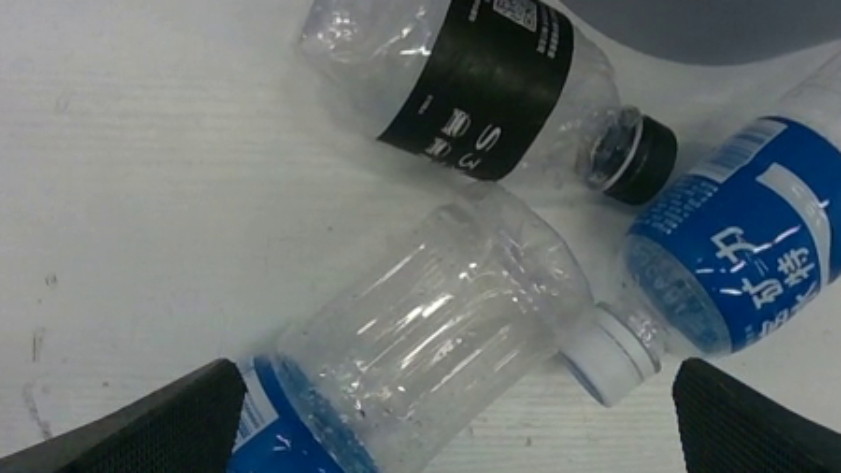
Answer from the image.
Sideways direction to move the gripper toward the blue-labelled bottle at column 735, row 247?
Answer:
right
The blue-labelled bottle stays put; if you carried the dark label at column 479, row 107 there, would you move it right or left across the image?
Answer:
right
Regarding the picture, is the blue-labelled bottle down or up from the dark label?
Answer:
down
